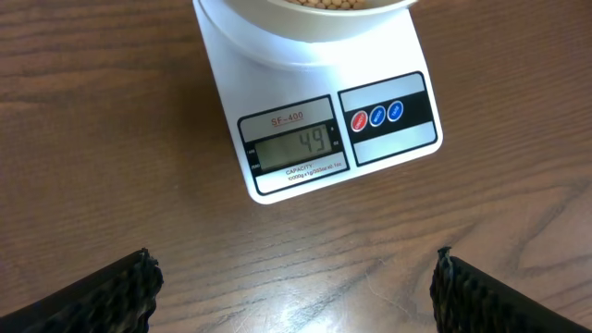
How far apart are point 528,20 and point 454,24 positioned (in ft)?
0.233

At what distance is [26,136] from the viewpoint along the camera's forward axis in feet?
0.667

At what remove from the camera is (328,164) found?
212 mm

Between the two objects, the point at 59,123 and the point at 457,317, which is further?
the point at 59,123

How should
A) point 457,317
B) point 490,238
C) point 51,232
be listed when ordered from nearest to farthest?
point 457,317 < point 51,232 < point 490,238

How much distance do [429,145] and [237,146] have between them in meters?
0.141

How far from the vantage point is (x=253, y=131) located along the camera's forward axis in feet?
0.665

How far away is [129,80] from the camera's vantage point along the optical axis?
0.704 ft

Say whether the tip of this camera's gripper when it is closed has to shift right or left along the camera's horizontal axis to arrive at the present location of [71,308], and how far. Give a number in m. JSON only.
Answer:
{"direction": "left", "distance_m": 0.048}

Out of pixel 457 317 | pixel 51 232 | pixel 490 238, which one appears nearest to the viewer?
pixel 457 317

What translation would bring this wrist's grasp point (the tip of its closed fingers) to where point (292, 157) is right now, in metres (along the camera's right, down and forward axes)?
(-0.003, -0.040, 0.113)

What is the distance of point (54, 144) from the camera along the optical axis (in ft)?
0.673

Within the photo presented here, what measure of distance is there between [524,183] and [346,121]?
16.4cm

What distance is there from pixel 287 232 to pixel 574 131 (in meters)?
0.261

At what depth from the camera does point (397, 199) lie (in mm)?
232

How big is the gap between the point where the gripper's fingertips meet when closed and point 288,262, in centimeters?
12.8

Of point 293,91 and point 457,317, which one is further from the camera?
point 293,91

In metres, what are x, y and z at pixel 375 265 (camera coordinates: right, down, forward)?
(0.058, 0.074, 0.226)

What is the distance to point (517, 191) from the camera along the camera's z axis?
245 millimetres

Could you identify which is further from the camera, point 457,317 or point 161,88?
point 161,88

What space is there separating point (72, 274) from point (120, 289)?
6.43 inches

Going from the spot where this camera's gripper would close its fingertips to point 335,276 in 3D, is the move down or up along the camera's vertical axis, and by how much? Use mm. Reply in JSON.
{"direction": "down", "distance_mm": 47}

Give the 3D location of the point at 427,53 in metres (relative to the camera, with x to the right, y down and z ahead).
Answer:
(0.107, -0.094, 0.245)

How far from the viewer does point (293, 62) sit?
0.663 feet

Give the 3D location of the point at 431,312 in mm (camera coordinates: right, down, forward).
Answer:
(102, 111, 228)

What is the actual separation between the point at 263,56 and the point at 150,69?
0.086m

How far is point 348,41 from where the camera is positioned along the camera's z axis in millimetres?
205
